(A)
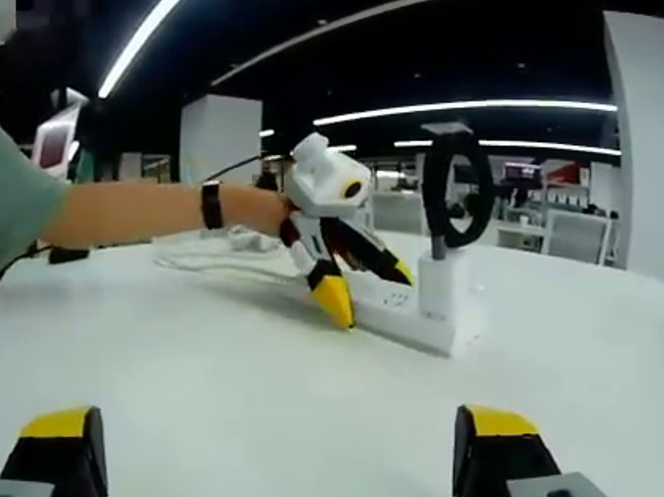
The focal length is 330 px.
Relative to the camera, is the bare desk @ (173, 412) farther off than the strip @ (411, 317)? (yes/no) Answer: no
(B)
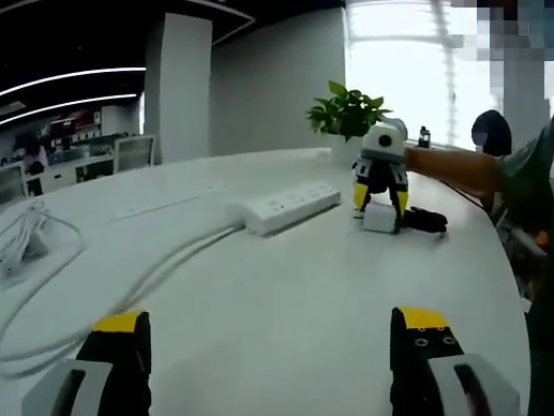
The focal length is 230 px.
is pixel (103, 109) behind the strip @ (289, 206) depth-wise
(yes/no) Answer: yes
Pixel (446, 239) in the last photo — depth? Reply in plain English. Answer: 10.9 in.
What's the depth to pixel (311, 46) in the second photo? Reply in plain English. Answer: Pixel (311, 46) in the second photo sits about 87.2 in away.
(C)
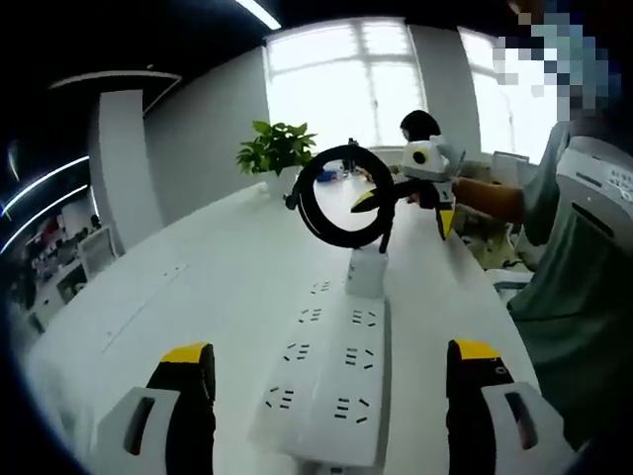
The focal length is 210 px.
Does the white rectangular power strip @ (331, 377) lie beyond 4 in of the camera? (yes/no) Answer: yes
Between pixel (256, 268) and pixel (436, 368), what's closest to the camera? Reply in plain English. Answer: Going with pixel (436, 368).
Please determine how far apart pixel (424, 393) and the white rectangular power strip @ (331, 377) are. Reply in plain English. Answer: I'd say 3.2 in.
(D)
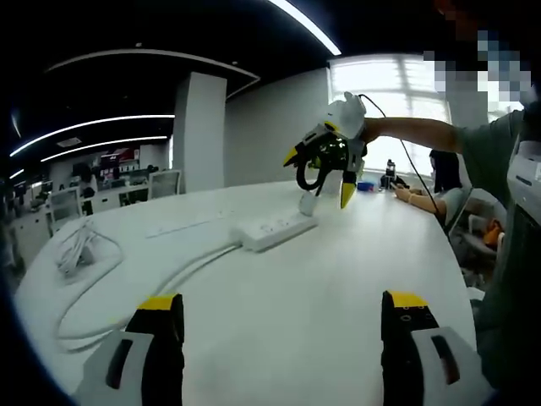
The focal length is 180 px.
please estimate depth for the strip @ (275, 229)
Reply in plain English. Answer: Depth: 12.8 in.
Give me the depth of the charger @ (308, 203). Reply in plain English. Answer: About 15.8 in.
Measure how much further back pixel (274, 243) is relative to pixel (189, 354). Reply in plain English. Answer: Estimated 8.4 in.
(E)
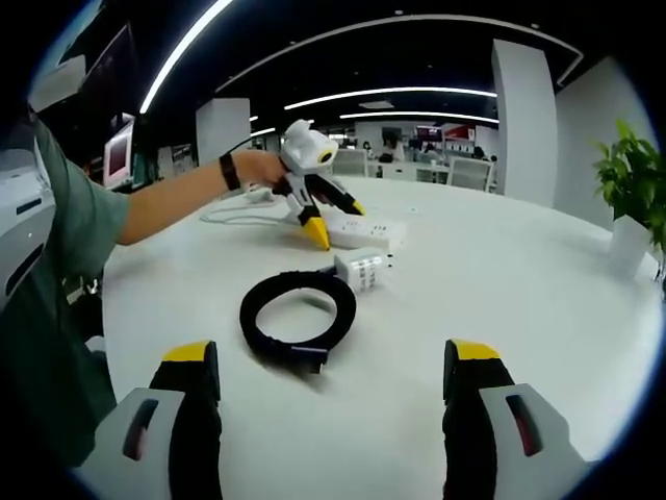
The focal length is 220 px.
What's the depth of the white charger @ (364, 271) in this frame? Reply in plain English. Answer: 8.2 in.
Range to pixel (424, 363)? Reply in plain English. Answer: It's about 5.6 in away.
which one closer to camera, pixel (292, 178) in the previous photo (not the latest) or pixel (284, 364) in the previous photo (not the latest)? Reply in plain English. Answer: Should be pixel (284, 364) in the previous photo (not the latest).
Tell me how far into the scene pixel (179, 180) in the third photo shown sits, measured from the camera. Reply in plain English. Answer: It's 98.7 in away.
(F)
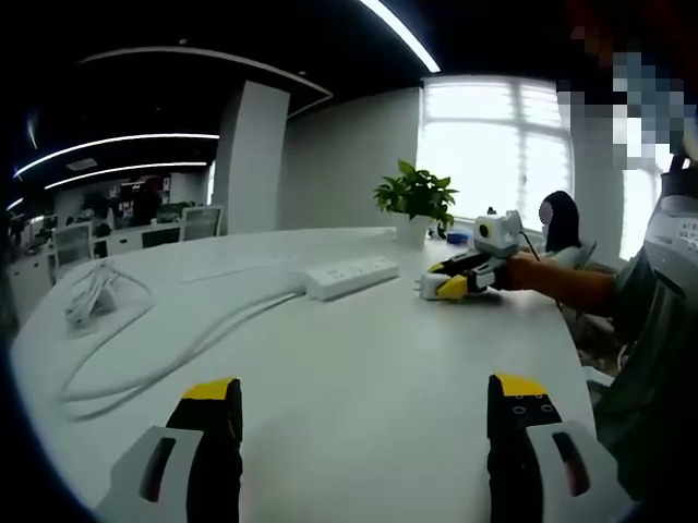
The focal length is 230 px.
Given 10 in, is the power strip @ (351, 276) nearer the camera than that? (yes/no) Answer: no
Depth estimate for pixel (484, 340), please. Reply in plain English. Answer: 9.1 in.
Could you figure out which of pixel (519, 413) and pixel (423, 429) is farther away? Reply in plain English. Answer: Pixel (423, 429) is farther.
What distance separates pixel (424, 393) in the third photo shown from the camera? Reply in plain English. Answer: That's 5.0 in.
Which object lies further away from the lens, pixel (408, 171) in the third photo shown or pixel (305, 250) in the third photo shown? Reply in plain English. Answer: Pixel (305, 250) in the third photo shown is the farther one.
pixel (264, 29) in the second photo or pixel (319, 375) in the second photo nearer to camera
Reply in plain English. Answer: It's pixel (319, 375) in the second photo.
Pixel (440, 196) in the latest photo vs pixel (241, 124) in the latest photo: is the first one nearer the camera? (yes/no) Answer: yes
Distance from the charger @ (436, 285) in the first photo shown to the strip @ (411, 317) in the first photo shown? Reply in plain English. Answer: 1.4 in
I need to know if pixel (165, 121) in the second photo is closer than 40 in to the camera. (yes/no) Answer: no
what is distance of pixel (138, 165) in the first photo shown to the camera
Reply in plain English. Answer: I'd estimate 198.4 in.
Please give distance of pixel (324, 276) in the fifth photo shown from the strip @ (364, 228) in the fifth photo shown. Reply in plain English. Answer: Straight line: 5.7 in.
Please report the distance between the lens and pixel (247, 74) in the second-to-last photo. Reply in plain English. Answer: Looks like 117.9 in.
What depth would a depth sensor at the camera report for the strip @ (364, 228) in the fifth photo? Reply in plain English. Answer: About 12.9 in.
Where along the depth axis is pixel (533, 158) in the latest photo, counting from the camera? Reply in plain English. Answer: I'd estimate 62.0 in.
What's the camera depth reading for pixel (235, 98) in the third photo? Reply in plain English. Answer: Around 74.0 in.
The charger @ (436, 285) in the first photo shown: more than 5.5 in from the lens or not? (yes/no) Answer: yes
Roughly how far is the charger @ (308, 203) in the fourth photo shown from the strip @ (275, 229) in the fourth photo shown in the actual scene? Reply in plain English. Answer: Best guess: 4.7 in.
